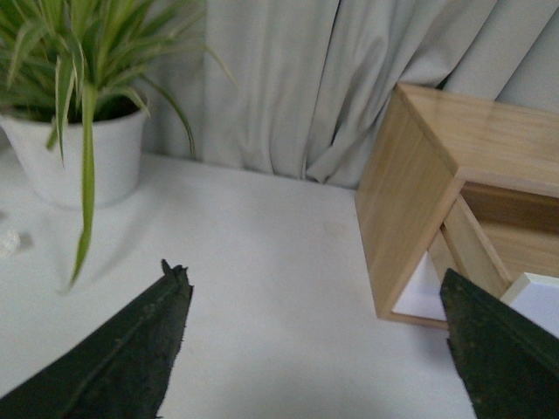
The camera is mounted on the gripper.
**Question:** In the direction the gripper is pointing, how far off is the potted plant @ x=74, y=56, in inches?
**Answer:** That'd be 8.6in.

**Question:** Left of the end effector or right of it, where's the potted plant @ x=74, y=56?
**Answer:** left

